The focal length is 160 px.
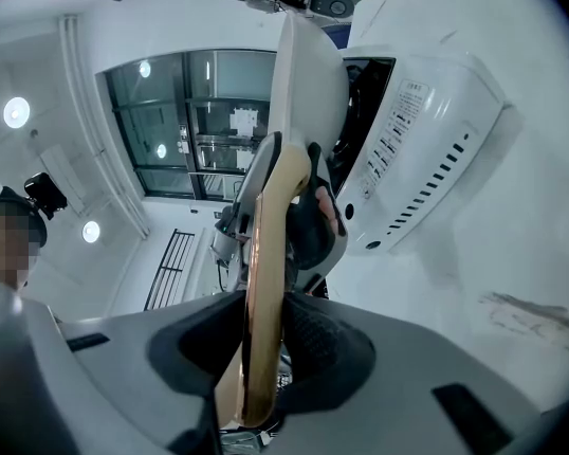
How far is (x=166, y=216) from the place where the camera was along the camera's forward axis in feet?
13.098

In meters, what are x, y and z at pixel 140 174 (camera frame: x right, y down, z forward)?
(-3.868, -1.390, 3.157)

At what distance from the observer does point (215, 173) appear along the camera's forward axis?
3.326 meters

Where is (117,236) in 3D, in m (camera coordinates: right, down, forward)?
(-4.628, 0.362, 3.125)

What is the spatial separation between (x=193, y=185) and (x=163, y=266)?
243.8 centimetres

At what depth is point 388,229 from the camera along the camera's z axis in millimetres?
183

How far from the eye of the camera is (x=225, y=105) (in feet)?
7.526

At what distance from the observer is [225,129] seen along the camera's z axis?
8.716 feet

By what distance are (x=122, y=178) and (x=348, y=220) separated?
497.1 cm

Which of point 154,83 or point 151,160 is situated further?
point 151,160

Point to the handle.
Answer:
(263, 257)

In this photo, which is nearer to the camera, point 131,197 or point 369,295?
point 369,295

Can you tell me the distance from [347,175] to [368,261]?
161mm

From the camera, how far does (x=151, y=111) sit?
6.820 ft

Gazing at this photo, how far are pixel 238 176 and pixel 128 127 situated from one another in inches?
114.02

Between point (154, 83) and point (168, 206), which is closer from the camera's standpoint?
point (154, 83)

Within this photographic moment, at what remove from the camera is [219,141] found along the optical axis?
282.5 centimetres

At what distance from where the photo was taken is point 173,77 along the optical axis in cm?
166.6

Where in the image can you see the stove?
(418, 142)
